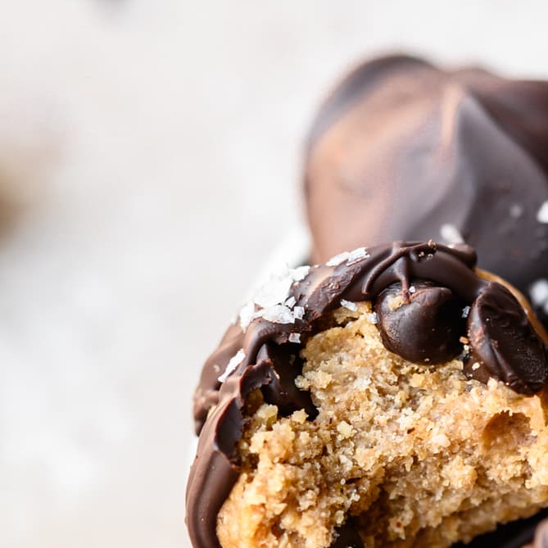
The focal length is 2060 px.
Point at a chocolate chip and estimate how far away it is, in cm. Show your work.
Location: (504, 343)
Edge pixels: (479, 292), (529, 395)
Apparent span = sqrt((529 - 479)^2 + (395 - 292)^2) = 114 px
Physical span ≈ 1.0 cm
Distance = focal length * physical span / apparent span = 2060 * 1.0 / 114 = 18.1 cm
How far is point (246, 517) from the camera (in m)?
0.183
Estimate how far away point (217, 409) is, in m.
0.185
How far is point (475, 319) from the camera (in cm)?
18.7
